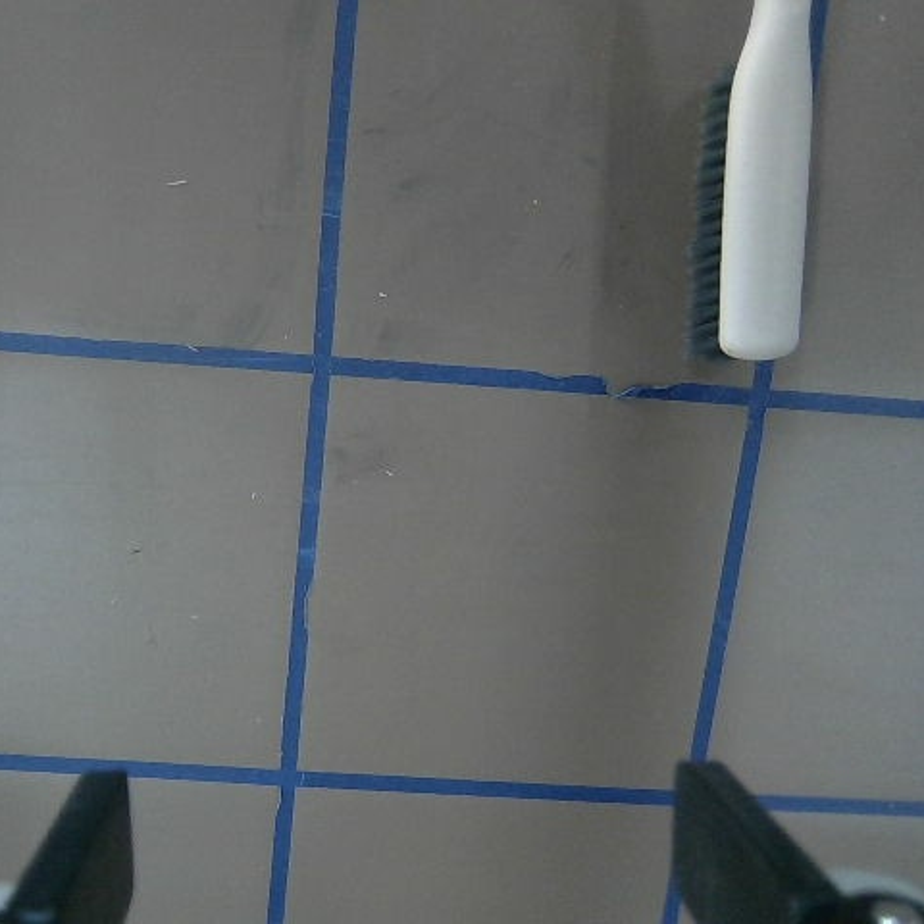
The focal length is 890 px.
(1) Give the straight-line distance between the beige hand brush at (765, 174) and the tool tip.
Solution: 36.4 centimeters.
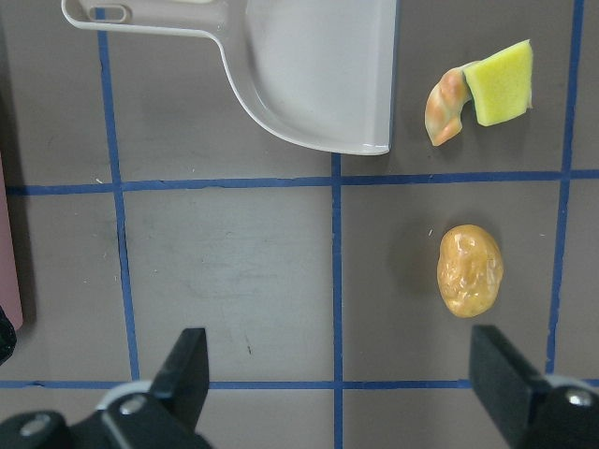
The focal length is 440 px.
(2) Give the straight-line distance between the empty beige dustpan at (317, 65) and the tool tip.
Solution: 35.1 centimeters.
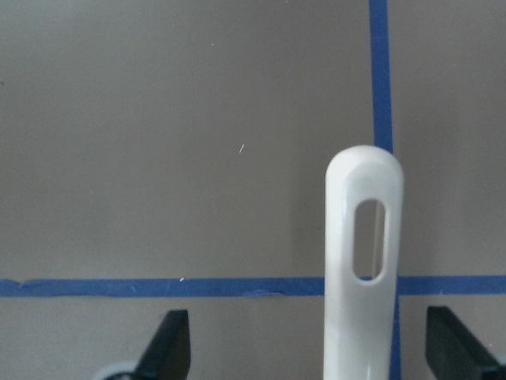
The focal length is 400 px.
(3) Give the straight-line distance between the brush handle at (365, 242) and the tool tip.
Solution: 6.5 centimeters.
